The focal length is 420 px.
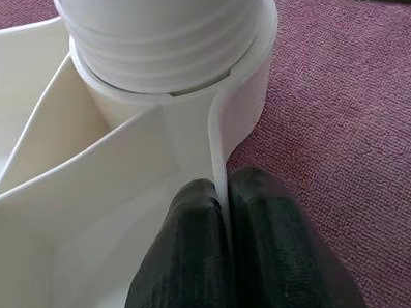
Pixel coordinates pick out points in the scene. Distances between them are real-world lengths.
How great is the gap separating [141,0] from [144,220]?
77 mm

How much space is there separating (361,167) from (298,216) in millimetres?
74

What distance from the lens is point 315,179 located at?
0.137 metres

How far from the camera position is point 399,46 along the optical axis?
0.526ft

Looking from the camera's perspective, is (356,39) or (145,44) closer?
(145,44)

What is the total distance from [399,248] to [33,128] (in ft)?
0.379

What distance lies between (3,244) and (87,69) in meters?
0.057

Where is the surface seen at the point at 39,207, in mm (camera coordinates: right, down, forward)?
(-51, 17, 127)

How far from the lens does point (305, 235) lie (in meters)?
0.069

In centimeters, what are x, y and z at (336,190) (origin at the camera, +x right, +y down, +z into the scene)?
(4.1, 1.1, 13.5)

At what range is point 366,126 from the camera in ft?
0.475

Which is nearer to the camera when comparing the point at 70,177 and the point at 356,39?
the point at 70,177

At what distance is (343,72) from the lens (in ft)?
0.515

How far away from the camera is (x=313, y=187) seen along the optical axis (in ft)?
0.447

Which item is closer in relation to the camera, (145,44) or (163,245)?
(163,245)

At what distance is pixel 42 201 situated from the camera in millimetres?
126

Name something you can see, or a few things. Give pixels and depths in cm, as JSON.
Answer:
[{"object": "socket", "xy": [243, 79], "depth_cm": 11.4}]

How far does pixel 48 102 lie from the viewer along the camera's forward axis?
130mm
